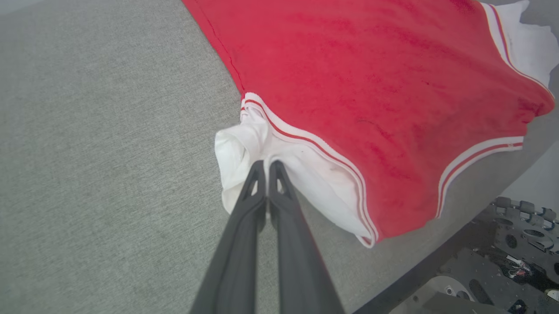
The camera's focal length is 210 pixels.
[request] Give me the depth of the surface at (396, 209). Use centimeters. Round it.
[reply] 17 cm
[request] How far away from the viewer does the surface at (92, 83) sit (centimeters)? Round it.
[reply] 20 cm
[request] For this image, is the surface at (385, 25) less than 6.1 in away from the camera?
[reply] no
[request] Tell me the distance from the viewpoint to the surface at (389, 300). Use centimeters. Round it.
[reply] 34 cm
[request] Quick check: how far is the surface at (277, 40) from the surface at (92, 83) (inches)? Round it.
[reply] 7 in
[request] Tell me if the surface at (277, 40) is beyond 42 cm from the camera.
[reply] no
